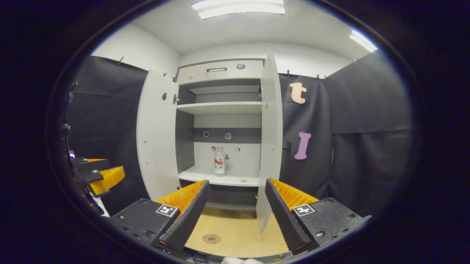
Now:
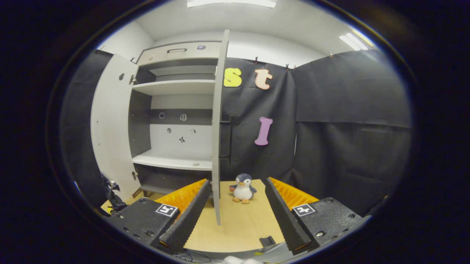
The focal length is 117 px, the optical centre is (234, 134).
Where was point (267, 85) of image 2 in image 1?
[303, 99]
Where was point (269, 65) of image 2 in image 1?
[301, 77]
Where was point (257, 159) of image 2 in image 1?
[297, 173]
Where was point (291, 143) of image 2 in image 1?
[329, 155]
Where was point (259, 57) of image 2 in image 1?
[290, 70]
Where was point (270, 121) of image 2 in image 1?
[308, 135]
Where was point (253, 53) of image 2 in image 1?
[284, 66]
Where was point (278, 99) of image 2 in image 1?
[315, 113]
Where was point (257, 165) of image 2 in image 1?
[297, 179]
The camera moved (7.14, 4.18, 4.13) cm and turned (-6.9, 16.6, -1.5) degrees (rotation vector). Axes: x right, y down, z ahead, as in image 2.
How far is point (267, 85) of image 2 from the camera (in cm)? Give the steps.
Same point in image 1: (303, 99)
Lens distortion: too large to triangulate
Depth ≈ 103.1 cm
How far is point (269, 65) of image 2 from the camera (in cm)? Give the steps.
Same point in image 1: (301, 77)
Lens distortion: too large to triangulate
Depth ≈ 100.3 cm
